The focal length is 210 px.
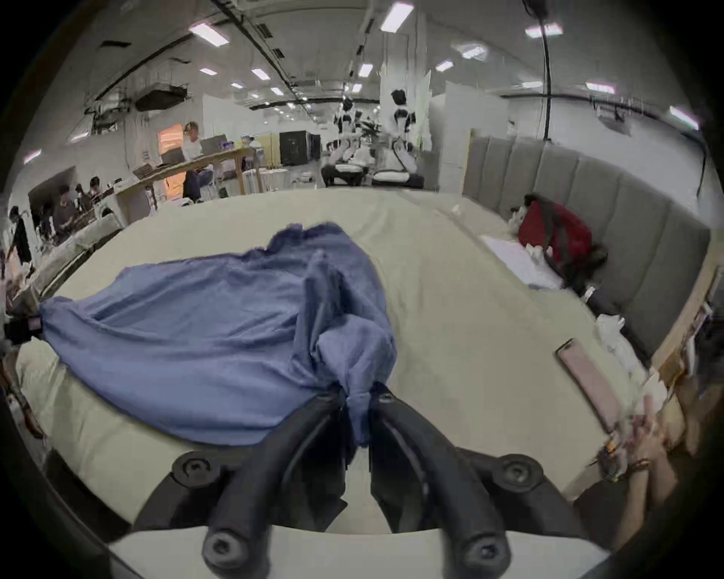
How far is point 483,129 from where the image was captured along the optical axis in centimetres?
211.5

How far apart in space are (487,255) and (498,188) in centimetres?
52.8

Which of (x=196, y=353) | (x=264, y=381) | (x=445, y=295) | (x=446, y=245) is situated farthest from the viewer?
(x=446, y=245)

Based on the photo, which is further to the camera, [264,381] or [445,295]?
[445,295]

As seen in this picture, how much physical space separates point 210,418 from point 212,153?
2.357 m

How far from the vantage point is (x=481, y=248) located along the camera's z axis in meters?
0.469

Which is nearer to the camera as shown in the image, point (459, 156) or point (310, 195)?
point (310, 195)

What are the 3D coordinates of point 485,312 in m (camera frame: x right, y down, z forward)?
(0.188, 0.034, 0.294)

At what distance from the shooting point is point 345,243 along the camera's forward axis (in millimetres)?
394

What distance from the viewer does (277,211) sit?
638 mm

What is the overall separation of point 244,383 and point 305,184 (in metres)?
4.110

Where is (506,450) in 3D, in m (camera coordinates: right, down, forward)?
(0.142, 0.159, 0.140)

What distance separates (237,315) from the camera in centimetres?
23.2

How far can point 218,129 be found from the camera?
4.556 metres

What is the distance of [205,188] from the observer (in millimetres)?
2058

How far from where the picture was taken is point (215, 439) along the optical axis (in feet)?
0.352

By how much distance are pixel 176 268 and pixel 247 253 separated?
15.9 cm

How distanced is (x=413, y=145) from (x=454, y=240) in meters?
2.773

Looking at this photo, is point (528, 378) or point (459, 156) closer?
point (528, 378)

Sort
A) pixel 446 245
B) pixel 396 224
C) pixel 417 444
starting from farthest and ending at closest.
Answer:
pixel 396 224
pixel 446 245
pixel 417 444

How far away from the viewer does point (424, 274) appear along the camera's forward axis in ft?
1.194

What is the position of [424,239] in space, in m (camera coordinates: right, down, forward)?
(0.147, -0.119, 0.484)

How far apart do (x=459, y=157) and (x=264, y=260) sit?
10.362ft
